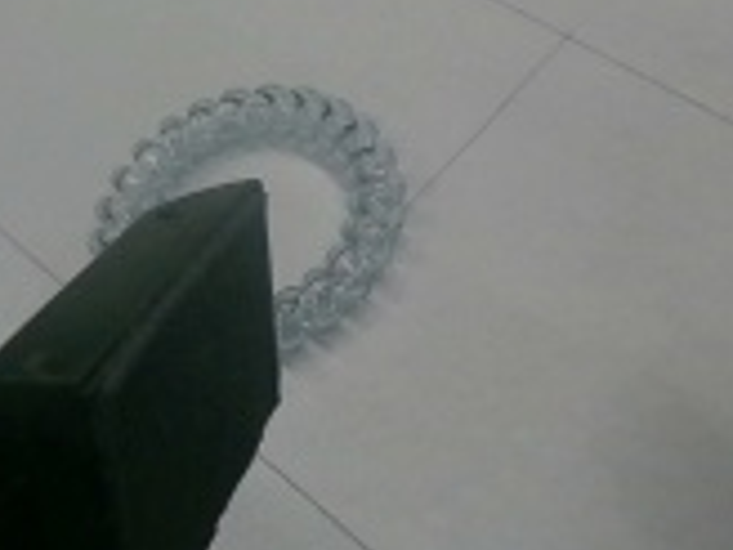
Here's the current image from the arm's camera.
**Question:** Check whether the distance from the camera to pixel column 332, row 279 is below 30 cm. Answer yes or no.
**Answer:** yes

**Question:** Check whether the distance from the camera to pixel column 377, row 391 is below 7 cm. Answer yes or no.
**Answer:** no

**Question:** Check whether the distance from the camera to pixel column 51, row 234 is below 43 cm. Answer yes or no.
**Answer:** yes

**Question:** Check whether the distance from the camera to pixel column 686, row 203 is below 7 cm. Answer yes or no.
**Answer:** no

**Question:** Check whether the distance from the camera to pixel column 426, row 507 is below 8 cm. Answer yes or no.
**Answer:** no

